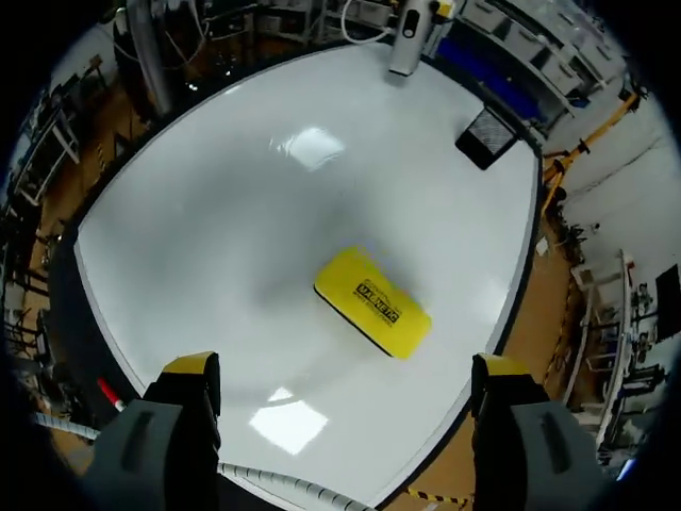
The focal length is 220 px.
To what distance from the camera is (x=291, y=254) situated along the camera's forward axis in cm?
21.5

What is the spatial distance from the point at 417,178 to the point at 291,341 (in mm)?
246

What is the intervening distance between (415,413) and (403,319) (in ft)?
0.362

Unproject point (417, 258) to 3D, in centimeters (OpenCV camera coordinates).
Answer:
(7.9, -0.3, 23.8)

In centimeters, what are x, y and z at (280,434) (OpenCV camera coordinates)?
(-6.3, 16.8, 16.1)

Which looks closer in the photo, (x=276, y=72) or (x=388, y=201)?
(x=388, y=201)

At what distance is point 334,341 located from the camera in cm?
19.9

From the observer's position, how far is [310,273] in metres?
0.214

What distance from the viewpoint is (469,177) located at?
0.295 meters

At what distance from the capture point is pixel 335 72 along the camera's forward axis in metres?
0.323

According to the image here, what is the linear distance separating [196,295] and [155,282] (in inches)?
2.34

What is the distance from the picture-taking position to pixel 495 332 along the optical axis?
0.753 feet

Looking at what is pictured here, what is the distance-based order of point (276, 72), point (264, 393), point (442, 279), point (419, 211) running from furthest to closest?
point (276, 72)
point (419, 211)
point (442, 279)
point (264, 393)

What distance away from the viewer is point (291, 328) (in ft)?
0.643

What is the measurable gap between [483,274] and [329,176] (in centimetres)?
22.8

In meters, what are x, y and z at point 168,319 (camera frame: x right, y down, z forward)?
(-0.183, 0.061, 0.172)

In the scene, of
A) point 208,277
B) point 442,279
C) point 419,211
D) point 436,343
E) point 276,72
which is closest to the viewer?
point 208,277

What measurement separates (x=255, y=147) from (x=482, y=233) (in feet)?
1.058

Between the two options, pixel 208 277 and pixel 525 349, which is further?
pixel 525 349

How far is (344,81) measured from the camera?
317mm

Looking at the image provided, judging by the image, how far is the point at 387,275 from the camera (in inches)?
8.91

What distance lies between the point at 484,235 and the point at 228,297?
0.321 metres
